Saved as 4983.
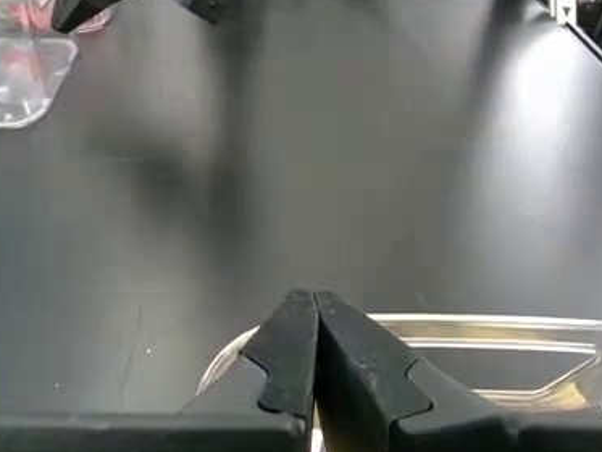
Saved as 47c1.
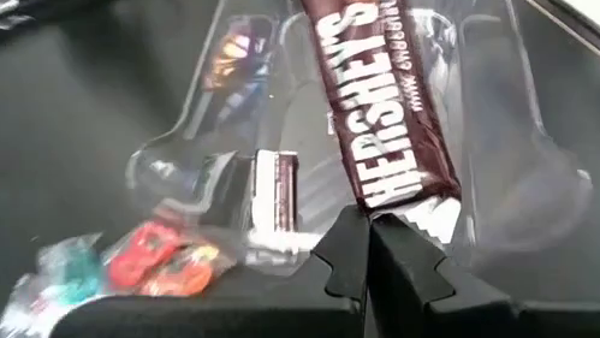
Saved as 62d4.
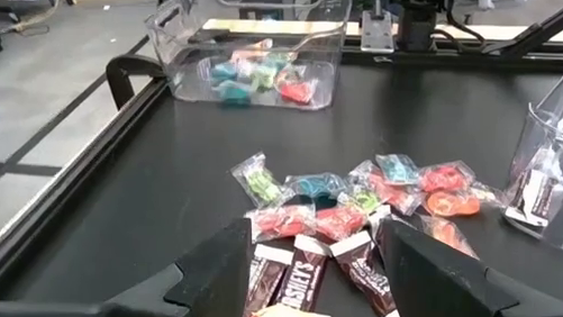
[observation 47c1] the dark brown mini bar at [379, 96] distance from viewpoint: 0.09 meters.
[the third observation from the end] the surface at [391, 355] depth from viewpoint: 0.08 meters.
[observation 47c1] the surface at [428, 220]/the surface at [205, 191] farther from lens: The surface at [205, 191].
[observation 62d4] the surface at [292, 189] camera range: 0.36 meters.
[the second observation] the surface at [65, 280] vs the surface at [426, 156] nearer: The surface at [426, 156].
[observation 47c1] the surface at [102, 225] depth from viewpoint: 0.27 meters.
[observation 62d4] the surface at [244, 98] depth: 0.50 meters.
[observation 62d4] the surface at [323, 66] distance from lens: 0.48 meters.
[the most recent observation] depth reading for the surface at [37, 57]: 2.83 meters.
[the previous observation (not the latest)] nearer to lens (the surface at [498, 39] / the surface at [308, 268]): The surface at [308, 268].
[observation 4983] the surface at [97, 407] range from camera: 0.23 meters.
